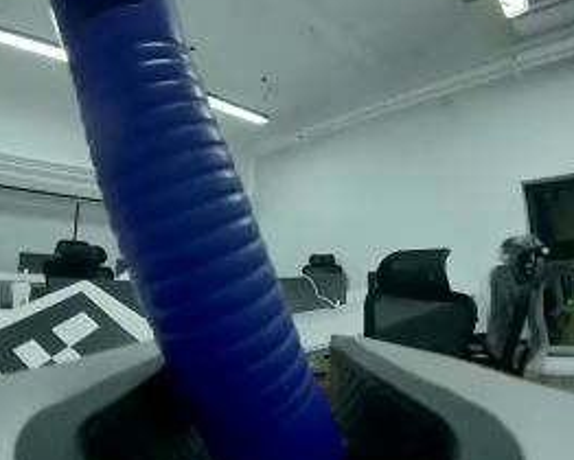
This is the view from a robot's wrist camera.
The distance between the lens and point x=467, y=174 is 332 cm.
The camera's distance to point x=445, y=79 comes out to 320 cm.
Point x=555, y=42 appears at a camera distance of 234 cm.
The scene depth at point x=518, y=176 is 297 cm.
Of point x=274, y=7 and point x=526, y=237, the one nearer the lens is point x=526, y=237.
From the lens, point x=494, y=47 is about 284 cm away.
Straight-line distance, point x=494, y=47 to point x=555, y=42: 65 cm.
The Euclidean distance from point x=445, y=79 to point x=274, y=7 measures 200 cm.
